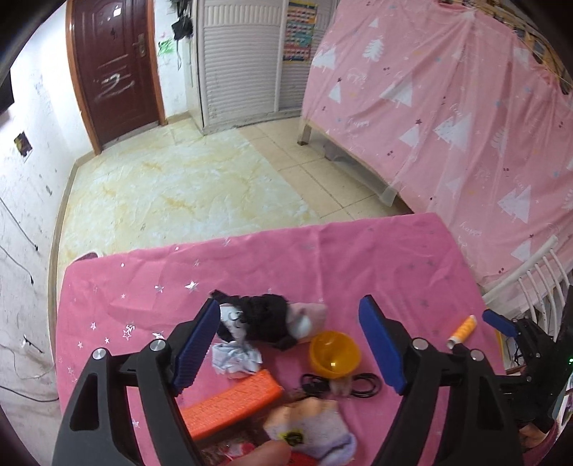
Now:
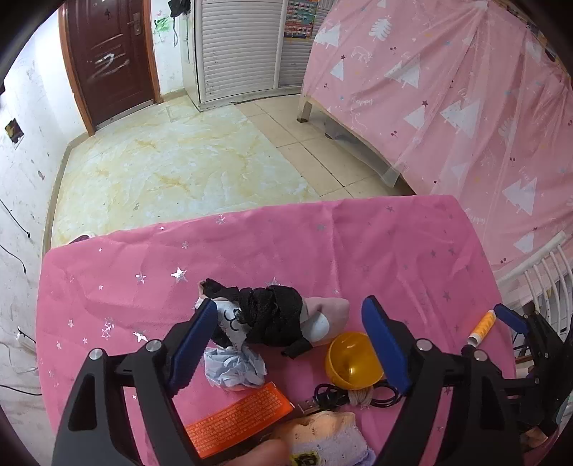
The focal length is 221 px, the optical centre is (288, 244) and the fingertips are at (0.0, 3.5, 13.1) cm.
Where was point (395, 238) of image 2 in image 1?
[375, 254]
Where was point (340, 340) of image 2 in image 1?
[319, 337]
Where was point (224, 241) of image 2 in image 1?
[228, 260]
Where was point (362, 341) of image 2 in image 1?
[339, 339]
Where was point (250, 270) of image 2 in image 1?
[249, 283]
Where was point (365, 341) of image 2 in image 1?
[343, 339]
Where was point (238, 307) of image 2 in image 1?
[240, 311]
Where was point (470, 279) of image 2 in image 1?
[450, 288]
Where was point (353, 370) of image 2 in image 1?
[335, 363]
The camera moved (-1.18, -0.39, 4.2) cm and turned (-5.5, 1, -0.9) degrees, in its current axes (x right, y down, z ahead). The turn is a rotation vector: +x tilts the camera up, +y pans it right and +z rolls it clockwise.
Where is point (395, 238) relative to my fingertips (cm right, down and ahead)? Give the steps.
Match in image 1: (375, 254)
Lens distortion: too large to triangulate
Estimated depth ≈ 21.1 cm
Right of the camera ≈ 11.2 cm
Down from the camera ≈ -0.6 cm
Offset = (right, down, depth) − fingertips = (11.2, -0.6, 21.1) − (0.0, 3.5, 13.1) = (11.2, -4.1, 8.0) cm
Between the fingers? no
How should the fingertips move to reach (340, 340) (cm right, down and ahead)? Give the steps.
Match in image 1: (319, 337)
Lens distortion: small
Without the rotation = (319, 337) rotated by (5.5, -1, 0.9) degrees = (313, 313)
Parallax in x = 313 − 340 = -27 px
Pixels from centre = 313 − 288 = 25 px
Depth = (focal length × move right − pixels from centre × move ahead) / parallax = (221 × (-1.18) − 25 × 4.2) / (-27) = (-260.78 − 105) / (-27) = -365.78 / (-27) = 13.5 cm
Right of the camera ≈ 3.5 cm
Down from the camera ≈ 6.5 cm
Offset = (right, down, depth) − fingertips = (3.5, 6.5, 13.5) − (0.0, 3.5, 13.1) = (3.5, 3.0, 0.4) cm
Between the fingers? no
